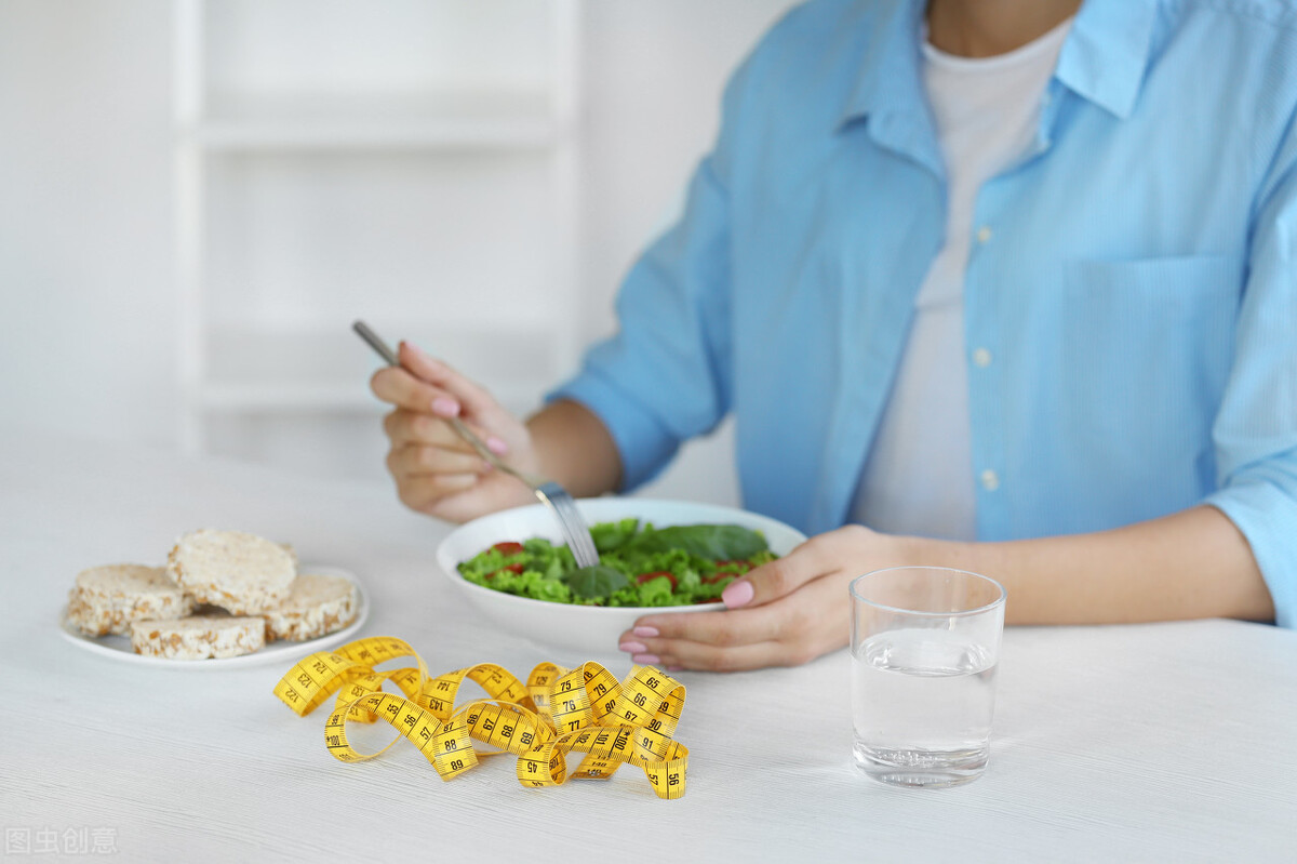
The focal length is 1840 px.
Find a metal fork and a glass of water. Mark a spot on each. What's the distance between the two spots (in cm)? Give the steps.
Metal fork: at (533, 484), depth ≈ 120.9 cm
Glass of water: at (923, 674), depth ≈ 90.1 cm
Difference in the image plane ≈ 22.6 cm
Depth difference = 120.9 − 90.1 = 30.8 cm
Straight-line distance = √(difference in the image plane² + depth difference²) = √(22.6² + 30.8²) = 38.2 cm
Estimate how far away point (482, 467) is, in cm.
132.4
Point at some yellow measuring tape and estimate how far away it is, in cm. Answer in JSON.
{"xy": [500, 714], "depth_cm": 94.2}
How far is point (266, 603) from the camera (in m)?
1.060
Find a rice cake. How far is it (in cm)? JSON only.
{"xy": [199, 637], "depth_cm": 101.7}
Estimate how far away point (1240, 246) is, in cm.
127.4
